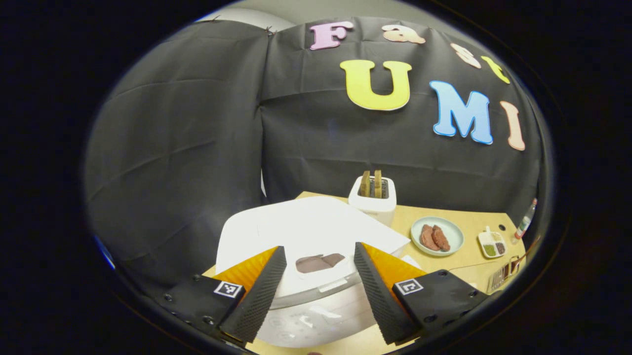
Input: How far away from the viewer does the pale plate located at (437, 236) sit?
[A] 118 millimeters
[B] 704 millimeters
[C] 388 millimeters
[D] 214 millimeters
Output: [C] 388 millimeters
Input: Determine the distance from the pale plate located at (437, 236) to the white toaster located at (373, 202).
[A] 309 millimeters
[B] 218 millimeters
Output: [A] 309 millimeters
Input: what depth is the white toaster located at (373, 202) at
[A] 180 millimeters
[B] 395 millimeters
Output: [B] 395 millimeters
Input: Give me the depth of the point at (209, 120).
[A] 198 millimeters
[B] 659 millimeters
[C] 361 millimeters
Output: [B] 659 millimeters
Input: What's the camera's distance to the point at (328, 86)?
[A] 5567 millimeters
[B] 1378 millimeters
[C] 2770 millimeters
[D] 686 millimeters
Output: [D] 686 millimeters
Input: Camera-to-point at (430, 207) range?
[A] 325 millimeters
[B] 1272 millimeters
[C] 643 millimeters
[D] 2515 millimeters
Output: [C] 643 millimeters
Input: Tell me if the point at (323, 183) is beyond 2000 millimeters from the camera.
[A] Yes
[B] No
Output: [B] No
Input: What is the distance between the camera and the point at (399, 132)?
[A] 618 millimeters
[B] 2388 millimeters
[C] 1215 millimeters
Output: [A] 618 millimeters
